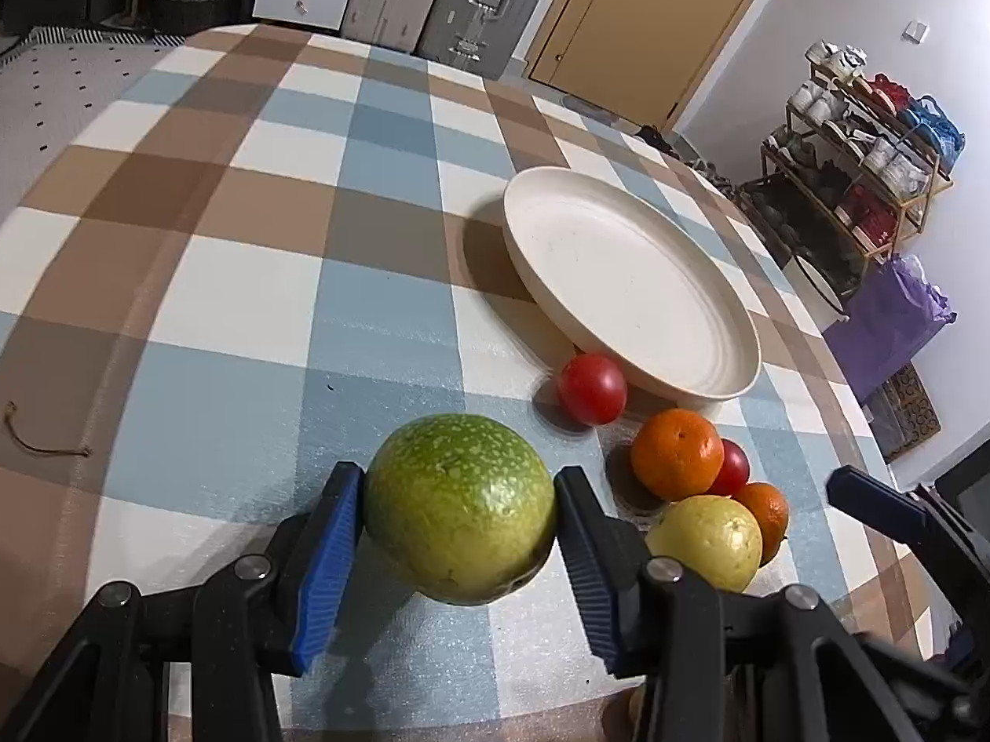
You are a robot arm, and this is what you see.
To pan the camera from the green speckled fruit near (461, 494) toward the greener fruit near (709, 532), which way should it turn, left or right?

Right.

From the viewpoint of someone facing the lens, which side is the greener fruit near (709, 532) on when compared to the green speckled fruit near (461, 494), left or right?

Left.

